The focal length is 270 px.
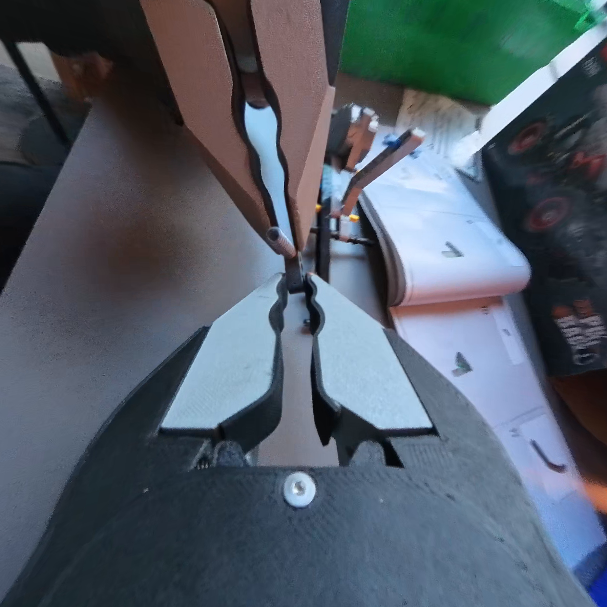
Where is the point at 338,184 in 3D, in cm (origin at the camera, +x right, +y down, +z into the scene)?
(2.5, -8.6, 19.7)

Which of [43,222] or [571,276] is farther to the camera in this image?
[571,276]

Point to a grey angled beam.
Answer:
(377,168)

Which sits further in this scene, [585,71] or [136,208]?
[585,71]

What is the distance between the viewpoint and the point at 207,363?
8.0 centimetres

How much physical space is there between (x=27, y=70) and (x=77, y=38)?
847mm

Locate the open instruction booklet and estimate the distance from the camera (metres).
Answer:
(447, 223), 0.233 metres

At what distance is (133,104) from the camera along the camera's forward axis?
190mm

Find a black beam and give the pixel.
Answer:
(322,237)

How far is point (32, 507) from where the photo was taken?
113 millimetres

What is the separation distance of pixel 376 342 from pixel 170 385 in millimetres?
63

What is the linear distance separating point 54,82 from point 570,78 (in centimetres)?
147.6

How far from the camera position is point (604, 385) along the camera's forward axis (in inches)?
9.92

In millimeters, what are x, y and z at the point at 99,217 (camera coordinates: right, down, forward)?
(-121, -51, 159)

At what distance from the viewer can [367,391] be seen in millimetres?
74

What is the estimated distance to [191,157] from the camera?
0.192 meters

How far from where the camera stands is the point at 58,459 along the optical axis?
0.120m

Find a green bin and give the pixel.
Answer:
(447, 29)

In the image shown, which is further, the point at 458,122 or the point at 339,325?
the point at 458,122

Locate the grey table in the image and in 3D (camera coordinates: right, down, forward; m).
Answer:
(113, 258), at (-0.109, -0.026, 0.154)

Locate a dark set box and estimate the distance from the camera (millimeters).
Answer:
(570,223), 236 millimeters

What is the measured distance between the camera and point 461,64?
0.297 m

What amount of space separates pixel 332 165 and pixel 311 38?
0.101 m
